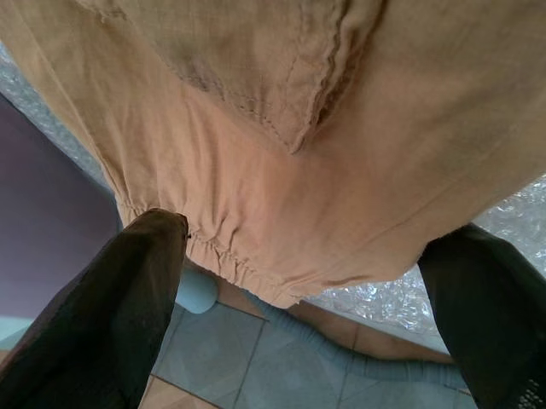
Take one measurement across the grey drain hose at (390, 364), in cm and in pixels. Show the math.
True span ≈ 35.8 cm
Opposite edges: (269, 321), (457, 388)
Span in pixels = √((457 − 269)² + (388 − 321)²) = 200 px
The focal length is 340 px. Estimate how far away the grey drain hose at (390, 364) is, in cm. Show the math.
Distance from the camera = focal length × true span ÷ span in pixels = 340 × 35.8 ÷ 200 = 60.9 cm
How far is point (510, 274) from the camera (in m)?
0.07
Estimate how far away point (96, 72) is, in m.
0.15
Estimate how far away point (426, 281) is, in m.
0.08
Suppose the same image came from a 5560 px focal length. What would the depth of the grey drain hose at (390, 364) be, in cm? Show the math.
Distance from the camera = focal length × true span ÷ span in pixels = 5560 × 35.8 ÷ 200 = 995.2 cm
